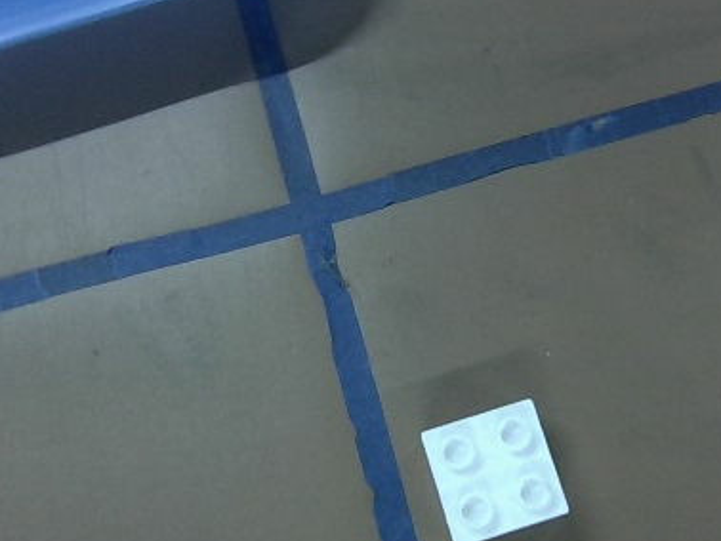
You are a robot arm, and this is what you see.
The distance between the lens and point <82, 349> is 27.1 centimeters.
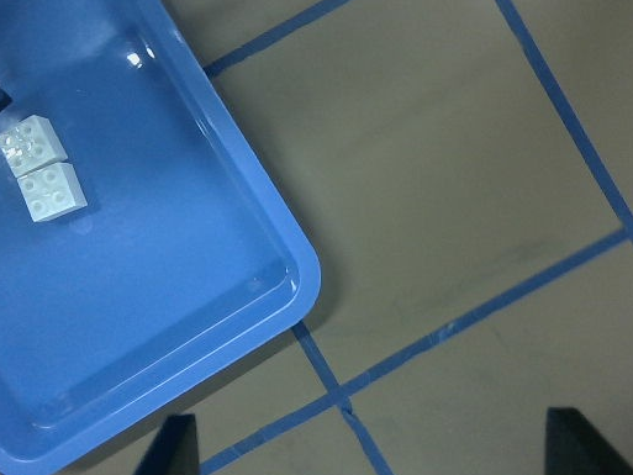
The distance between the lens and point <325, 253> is 40.6 centimeters.
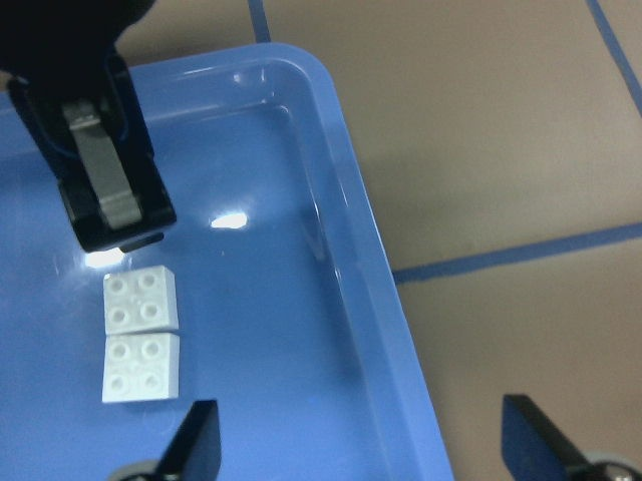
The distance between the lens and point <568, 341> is 26.2 centimeters.
